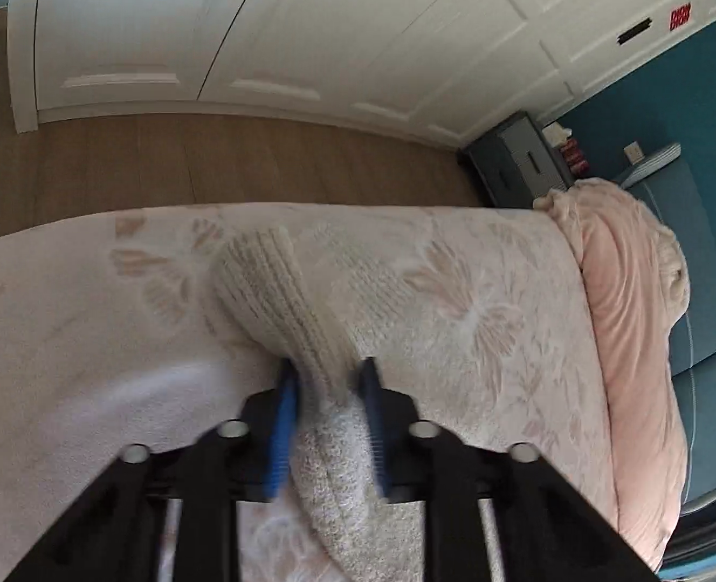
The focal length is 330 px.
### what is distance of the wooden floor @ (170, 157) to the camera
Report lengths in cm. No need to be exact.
About 58 cm.

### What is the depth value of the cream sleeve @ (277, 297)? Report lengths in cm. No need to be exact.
About 12 cm.

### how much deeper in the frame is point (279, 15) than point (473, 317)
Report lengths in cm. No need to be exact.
About 24 cm.

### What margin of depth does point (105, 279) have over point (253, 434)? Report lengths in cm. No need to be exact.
About 2 cm.

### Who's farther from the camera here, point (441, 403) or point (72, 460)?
Point (441, 403).

